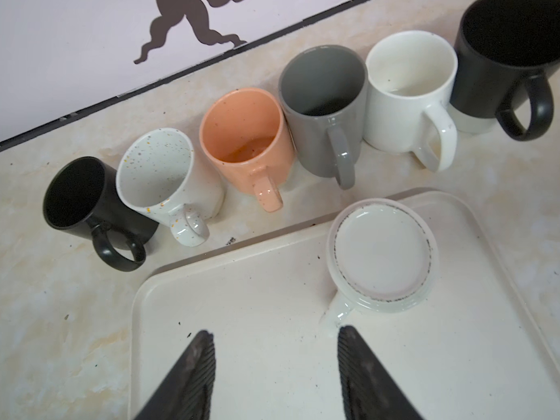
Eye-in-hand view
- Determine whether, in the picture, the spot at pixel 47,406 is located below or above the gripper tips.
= below
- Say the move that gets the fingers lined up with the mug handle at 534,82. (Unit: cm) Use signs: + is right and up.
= [21.2, 6.0]
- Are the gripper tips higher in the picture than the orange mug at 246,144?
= no
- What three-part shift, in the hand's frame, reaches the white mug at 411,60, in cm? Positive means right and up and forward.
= [14.7, 7.1, 24.6]
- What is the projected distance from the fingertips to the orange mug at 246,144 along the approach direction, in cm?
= 27.3
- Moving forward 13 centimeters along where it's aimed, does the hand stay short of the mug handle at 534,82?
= yes
